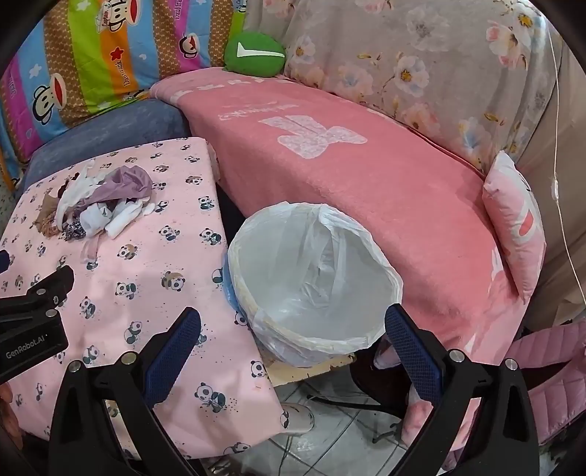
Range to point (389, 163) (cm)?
51.9 centimeters
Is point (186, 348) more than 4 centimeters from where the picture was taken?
yes
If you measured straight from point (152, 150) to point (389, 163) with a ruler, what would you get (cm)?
60.5 centimeters
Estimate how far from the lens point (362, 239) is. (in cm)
36.5 centimeters
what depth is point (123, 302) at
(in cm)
23.4 centimeters
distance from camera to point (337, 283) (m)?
0.429 meters
